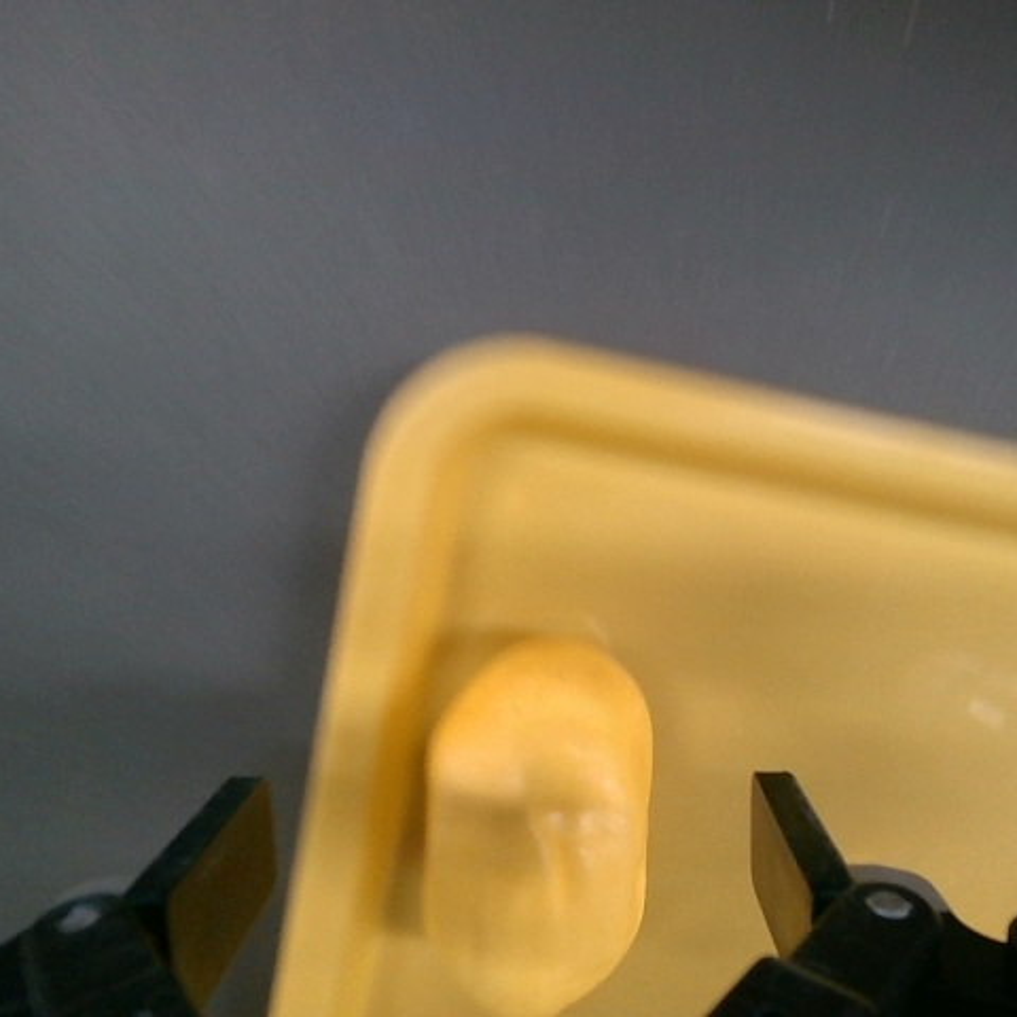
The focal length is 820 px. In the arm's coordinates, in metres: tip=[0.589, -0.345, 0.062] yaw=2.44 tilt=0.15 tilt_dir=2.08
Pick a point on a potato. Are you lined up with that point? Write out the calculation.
Potato: pixel (539, 818)
Where the gripper would land: (507, 784)
Error right in the image ≈ 0.006 m
Error up in the image ≈ -0.008 m
Image right, in the arm's axes = (cos(yaw), sin(yaw)) = (cos(2.44), sin(2.44)) = (-0.764, 0.645)
Image up, in the arm's axes = (-sin(yaw), cos(yaw)) = (-0.645, -0.764)
Move = error right × image right + error up × image up = 0.006 × (-0.764, 0.645) + (-0.008) × (-0.645, -0.764) = (0.001, 0.010) m
New position = tip + move = (0.589, -0.345) + (0.001, 0.010) = (0.590, -0.335) m
Distance to move = √(0.001² + 0.010²) = 0.010 m
Lined up (within 0.02 m)? 0.010 < 0.02, so yes
